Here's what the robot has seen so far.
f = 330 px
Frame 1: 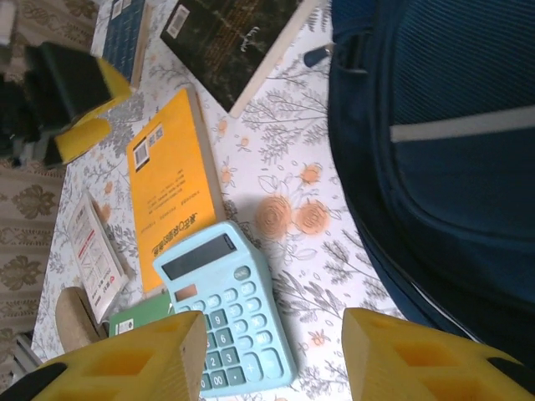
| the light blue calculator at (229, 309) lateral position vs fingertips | Left by 3.6 cm. |
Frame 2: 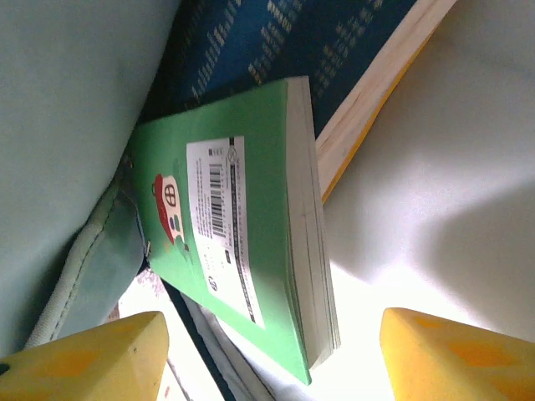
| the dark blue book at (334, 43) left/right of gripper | Right. |
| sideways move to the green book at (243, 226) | Left by 0.9 cm. |
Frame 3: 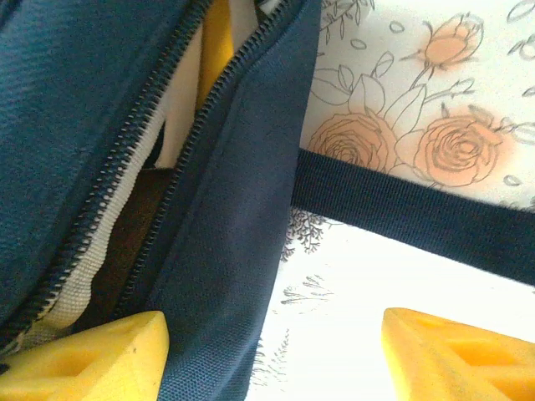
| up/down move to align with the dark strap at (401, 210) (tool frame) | Up by 1.4 cm. |
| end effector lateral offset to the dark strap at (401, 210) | Right by 5.1 cm. |
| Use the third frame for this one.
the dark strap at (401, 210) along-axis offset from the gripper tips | 4.5 cm. |
